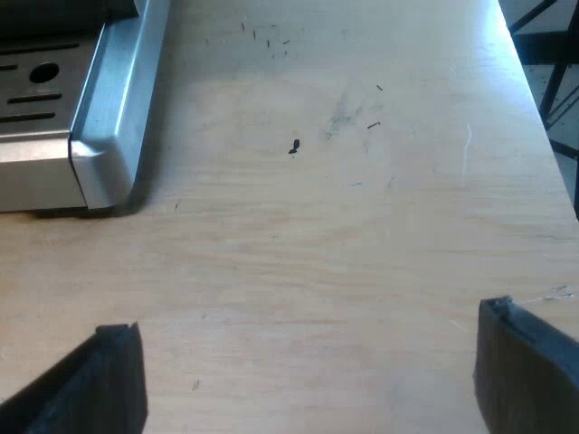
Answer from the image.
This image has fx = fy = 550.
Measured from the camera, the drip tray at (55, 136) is 31.1 centimeters away.
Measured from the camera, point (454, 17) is 43.4 centimeters away.
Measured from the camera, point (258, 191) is 35.2 centimeters away.
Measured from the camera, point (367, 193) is 34.4 centimeters away.
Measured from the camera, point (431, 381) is 27.4 centimeters away.
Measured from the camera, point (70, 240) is 34.1 centimeters away.
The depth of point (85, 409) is 8.5 centimeters.
